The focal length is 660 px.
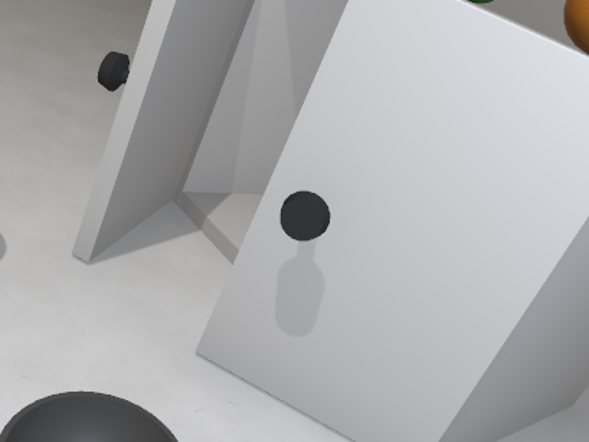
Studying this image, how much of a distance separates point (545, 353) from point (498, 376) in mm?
53

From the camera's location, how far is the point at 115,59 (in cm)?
43.8

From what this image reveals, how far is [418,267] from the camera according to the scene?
14.80 inches

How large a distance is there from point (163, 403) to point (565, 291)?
0.789 feet

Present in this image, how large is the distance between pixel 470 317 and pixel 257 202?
0.319 m

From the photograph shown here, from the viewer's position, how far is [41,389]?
355 millimetres

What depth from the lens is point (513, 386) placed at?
0.437 metres

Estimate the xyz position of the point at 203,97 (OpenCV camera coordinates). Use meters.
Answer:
(-0.076, -0.104, 0.553)

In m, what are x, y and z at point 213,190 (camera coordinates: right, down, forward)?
(-0.077, -0.029, 0.633)

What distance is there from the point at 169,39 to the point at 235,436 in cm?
24.6

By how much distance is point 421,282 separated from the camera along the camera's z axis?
378 mm

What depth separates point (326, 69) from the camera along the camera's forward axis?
1.167 ft

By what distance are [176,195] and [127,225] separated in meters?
0.103

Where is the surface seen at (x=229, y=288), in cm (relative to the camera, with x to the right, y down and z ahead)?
(-4.0, 4.2, 41.2)

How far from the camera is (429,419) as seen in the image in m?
0.403

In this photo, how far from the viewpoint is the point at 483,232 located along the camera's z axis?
1.184ft

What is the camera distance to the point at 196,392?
0.404m
